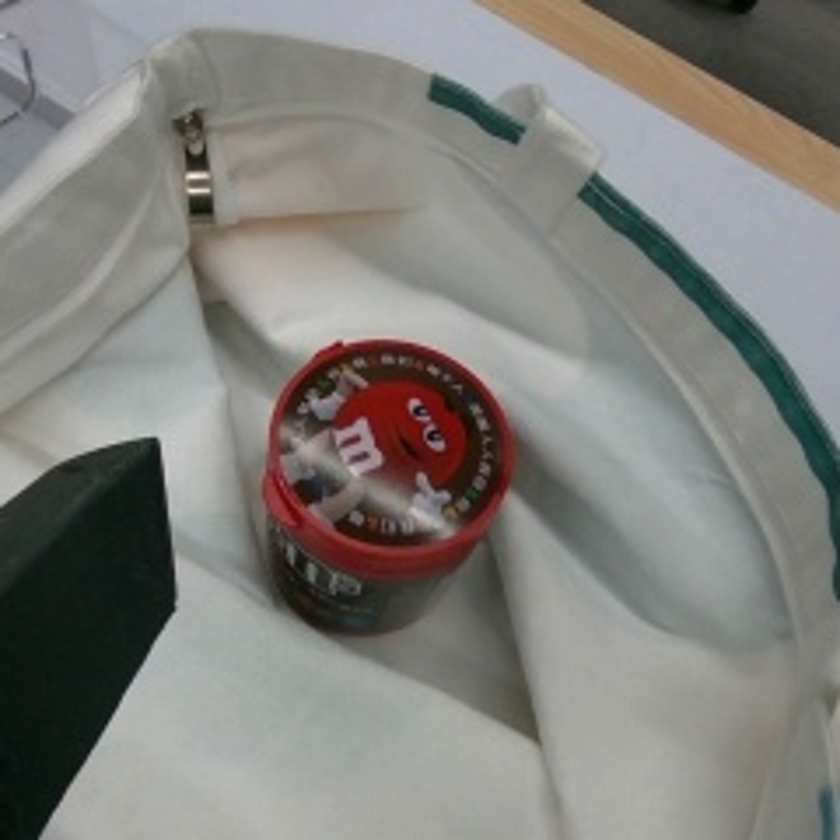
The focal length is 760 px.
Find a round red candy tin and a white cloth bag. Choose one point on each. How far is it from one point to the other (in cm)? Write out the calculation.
Round red candy tin: pixel (390, 435), depth ~ 19.5 cm
White cloth bag: pixel (610, 698), depth ~ 20.3 cm
Gap in the image plane ~ 9.2 cm
Depth gap = 20.3 - 19.5 = 0.8 cm
Distance = sqrt(gap in the image plane**2 + depth gap**2) = sqrt(9.2**2 + 0.8**2) = 9.2 cm
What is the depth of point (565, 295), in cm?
25.5
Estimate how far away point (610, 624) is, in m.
0.218
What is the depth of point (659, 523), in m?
0.225
